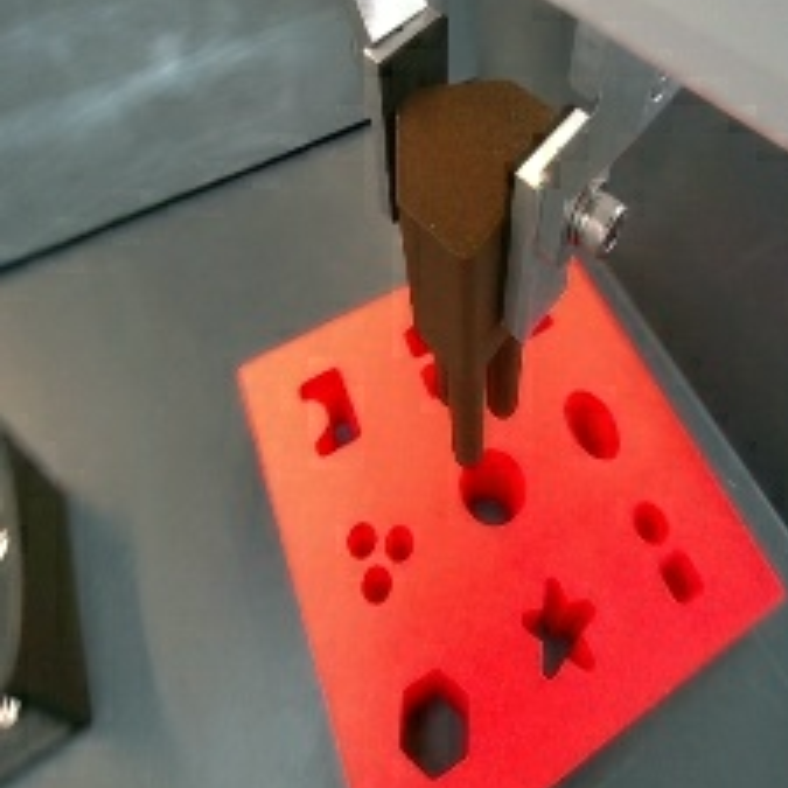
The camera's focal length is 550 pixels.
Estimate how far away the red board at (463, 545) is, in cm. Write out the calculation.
Physical span ~ 22.6 cm
Edge pixels: (305, 621), (688, 439)
Span in the image = sqrt((688 - 305)**2 + (621 - 439)**2) = 424 px
Distance = focal length * physical span / span in the image = 550 * 22.6 / 424 = 29.3 cm
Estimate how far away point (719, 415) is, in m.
0.375
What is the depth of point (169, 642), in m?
0.310
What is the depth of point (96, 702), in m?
0.296
